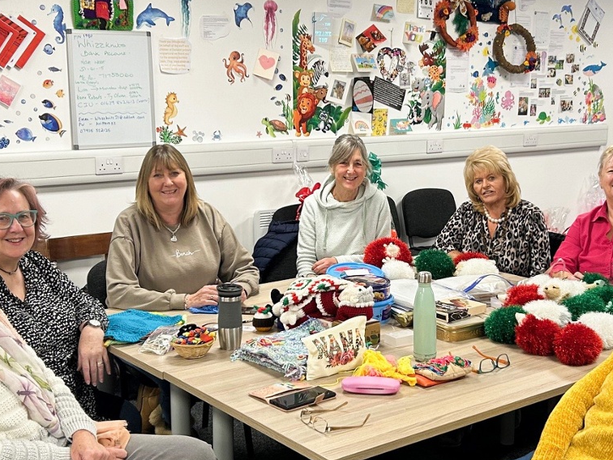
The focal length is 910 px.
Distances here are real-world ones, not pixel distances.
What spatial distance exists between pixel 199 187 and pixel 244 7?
0.89 metres

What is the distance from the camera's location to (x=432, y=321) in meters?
2.35

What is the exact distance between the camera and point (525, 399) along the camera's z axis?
2.15 meters

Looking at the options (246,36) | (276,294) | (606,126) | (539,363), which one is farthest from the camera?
(606,126)

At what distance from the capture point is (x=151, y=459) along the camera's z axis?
2.16 meters

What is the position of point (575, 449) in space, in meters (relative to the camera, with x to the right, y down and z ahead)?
(0.59, 0.48, 1.96)

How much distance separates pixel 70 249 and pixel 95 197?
26 cm

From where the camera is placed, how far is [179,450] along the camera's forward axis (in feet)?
7.18

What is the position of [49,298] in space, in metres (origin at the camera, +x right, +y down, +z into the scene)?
(-0.75, 0.20, 2.69)

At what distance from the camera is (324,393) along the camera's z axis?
216cm

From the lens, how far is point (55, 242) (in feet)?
13.1

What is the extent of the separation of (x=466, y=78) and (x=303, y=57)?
3.69 ft

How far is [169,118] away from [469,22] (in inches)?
75.2

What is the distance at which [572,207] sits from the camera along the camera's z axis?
604 cm

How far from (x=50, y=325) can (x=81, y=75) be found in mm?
1692

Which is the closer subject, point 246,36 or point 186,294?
point 186,294

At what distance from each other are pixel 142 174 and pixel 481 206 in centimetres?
135

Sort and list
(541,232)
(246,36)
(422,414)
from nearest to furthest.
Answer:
(422,414)
(541,232)
(246,36)

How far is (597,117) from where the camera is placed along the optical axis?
5940 millimetres

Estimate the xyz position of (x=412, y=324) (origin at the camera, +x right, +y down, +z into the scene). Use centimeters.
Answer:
(32, 29, 275)

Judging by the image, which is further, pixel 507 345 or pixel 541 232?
pixel 541 232

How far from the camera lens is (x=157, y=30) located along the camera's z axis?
13.6ft

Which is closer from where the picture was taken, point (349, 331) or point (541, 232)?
point (349, 331)
